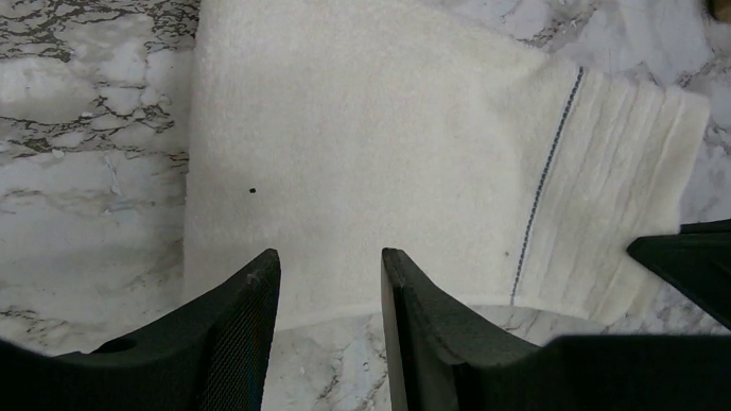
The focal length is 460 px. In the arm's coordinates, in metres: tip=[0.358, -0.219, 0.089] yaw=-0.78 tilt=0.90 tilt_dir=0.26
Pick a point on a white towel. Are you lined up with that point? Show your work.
White towel: pixel (375, 142)
Spot straight below the gripper: (259, 228)
Offset right in the picture ~ 0.062 m
Offset up in the picture ~ 0.036 m
Picture right, in the arm's axes = (cos(yaw), sin(yaw)) = (cos(-0.78), sin(-0.78)) = (0.711, -0.703)
Picture up, in the arm's axes = (-sin(yaw), cos(yaw)) = (0.703, 0.711)
Move = offset right * picture right + offset up * picture up = 0.062 * (0.711, -0.703) + 0.036 * (0.703, 0.711) = (0.069, -0.018) m
New position = tip + move = (0.358, -0.219) + (0.069, -0.018) = (0.427, -0.237) m
Length of the move = sqrt(0.069**2 + (-0.018)**2) = 0.071 m
Lined up (within 0.02 m)? 0.071 >= 0.02, so no
